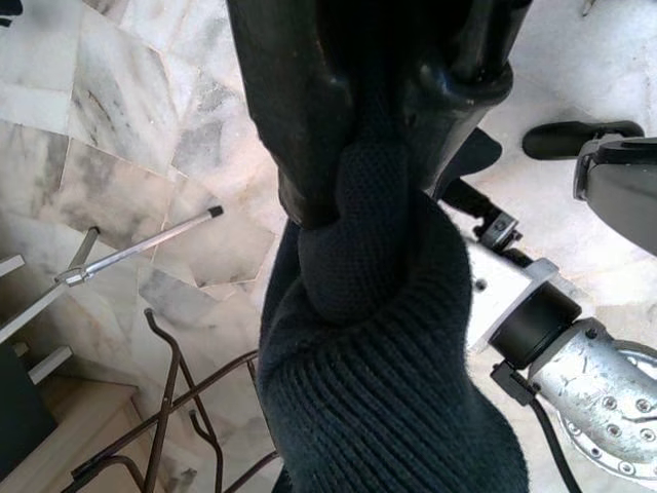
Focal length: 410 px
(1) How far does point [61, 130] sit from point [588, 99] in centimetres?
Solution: Around 118.8 cm
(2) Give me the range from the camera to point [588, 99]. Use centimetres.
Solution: Around 70.1 cm
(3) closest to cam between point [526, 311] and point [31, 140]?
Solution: Point [526, 311]
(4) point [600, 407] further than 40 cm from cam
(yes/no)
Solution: No
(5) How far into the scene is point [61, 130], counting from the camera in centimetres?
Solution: Around 104.7 cm
